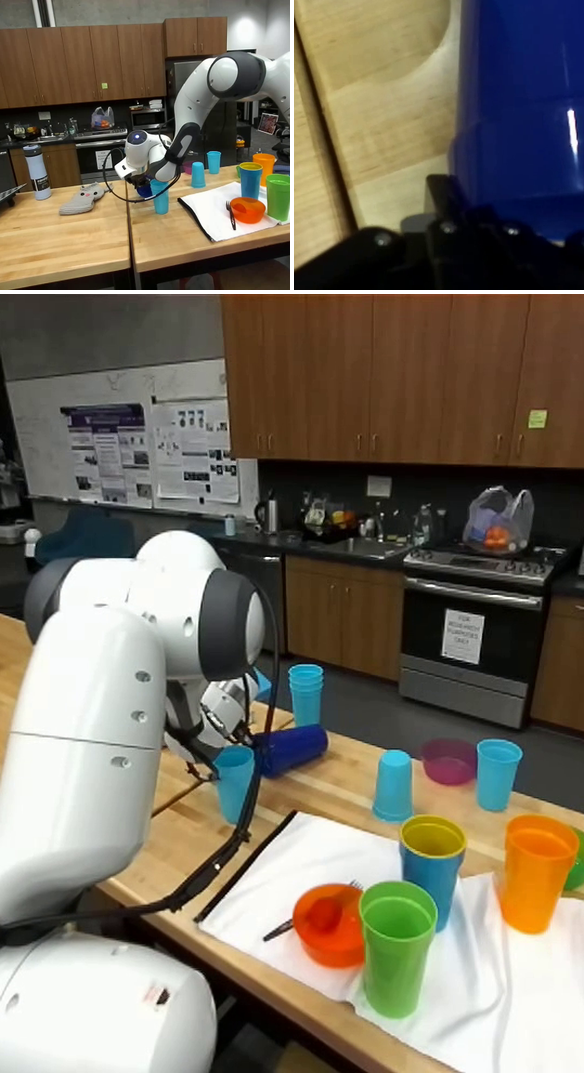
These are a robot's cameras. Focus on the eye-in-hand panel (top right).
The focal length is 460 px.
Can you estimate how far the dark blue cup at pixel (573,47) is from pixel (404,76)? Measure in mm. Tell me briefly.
Best guess: 119 mm.
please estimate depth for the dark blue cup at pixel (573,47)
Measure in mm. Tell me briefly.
Depth: 138 mm.
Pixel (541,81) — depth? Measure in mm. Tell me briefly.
About 136 mm.
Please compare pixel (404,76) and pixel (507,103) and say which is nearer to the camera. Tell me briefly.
That's pixel (507,103).
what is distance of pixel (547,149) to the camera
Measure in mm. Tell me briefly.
Approximately 124 mm.
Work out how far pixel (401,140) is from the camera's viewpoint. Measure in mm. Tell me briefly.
About 234 mm.
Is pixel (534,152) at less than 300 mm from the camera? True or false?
true
